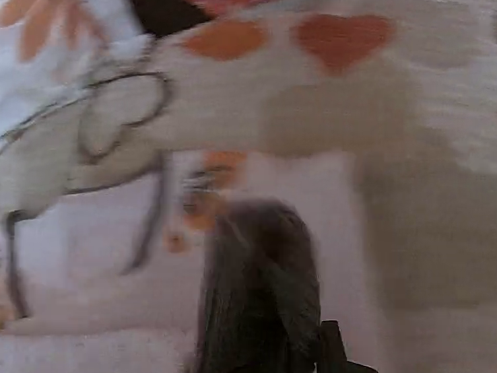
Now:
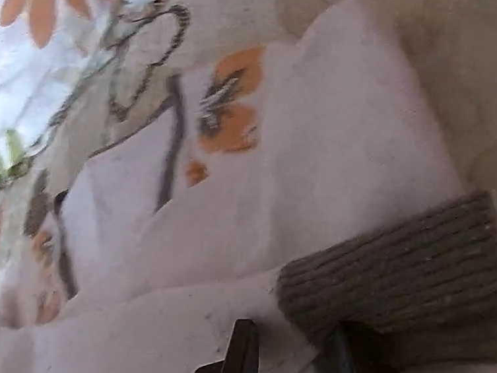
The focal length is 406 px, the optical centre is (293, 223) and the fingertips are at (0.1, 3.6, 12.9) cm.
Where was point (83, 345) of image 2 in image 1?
[44, 365]
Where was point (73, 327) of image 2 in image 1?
[37, 345]
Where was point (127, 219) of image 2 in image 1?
[99, 264]
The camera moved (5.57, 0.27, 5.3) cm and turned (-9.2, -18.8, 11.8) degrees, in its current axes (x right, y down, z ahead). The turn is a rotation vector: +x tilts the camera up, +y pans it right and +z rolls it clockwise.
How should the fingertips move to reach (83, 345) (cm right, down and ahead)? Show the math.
In image 1: (44, 365)
Lens distortion: noticeable, but triangulation still works here
With the camera's turn undone = (44, 365) rotated by (9.2, 18.8, -11.8) degrees = (229, 311)
Disparity in x = 229 − 83 = 146 px
Pixels from centre = 229 − 293 = -64 px
Depth = (focal length × move right − pixels from centre × move ahead) / disparity = (406 × 5.57 − (-64) × 5.3) / 146 = (2261.42 − (-339.2)) / 146 = 2600.62 / 146 = 17.8 cm
Right of the camera ≈ -10.5 cm
Down from the camera ≈ 6.1 cm
Offset = (right, down, depth) − fingertips = (-10.5, 6.1, 17.8) − (0.1, 3.6, 12.9) = (-10.6, 2.5, 4.9) cm
Between the fingers? no
